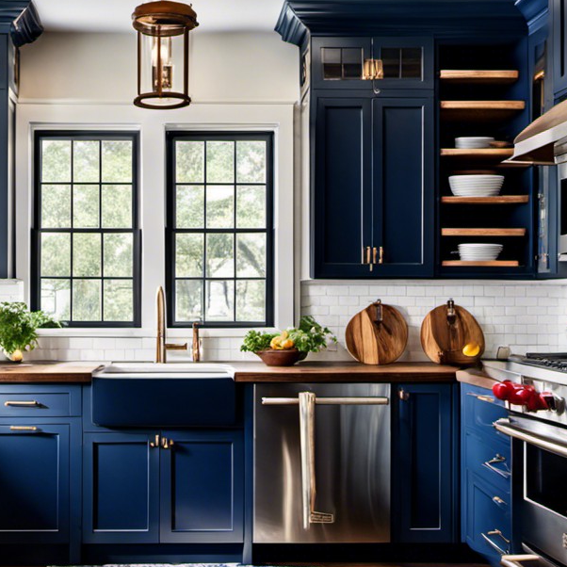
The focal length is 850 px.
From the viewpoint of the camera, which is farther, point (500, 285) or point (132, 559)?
point (500, 285)

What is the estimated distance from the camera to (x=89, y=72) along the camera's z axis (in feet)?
16.2

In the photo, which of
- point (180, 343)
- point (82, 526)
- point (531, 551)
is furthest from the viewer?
point (180, 343)

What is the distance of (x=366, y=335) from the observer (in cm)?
493

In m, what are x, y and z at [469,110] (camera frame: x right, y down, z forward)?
(1.00, -0.93, 4.82)

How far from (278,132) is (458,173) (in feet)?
3.42

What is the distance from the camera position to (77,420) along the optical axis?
4.14 m

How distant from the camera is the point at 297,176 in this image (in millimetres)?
5011

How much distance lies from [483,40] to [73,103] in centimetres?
229

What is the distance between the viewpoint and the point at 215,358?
4903 mm

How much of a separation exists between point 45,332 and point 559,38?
9.88ft

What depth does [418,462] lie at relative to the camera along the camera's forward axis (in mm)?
4344

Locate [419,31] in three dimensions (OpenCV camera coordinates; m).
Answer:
(0.72, -1.34, 4.79)

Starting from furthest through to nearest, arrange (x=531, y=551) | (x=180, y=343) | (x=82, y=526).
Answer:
(x=180, y=343)
(x=82, y=526)
(x=531, y=551)

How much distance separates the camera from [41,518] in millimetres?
4080

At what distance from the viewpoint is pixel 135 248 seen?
16.4 feet

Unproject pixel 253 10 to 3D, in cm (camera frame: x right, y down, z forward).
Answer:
(-17, -145, 470)

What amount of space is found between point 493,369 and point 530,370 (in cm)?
49

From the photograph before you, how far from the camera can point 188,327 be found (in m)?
4.92

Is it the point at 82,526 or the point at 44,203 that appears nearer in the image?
the point at 82,526

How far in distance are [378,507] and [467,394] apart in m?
0.72

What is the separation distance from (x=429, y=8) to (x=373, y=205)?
1066 mm

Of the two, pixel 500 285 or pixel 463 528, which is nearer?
pixel 463 528
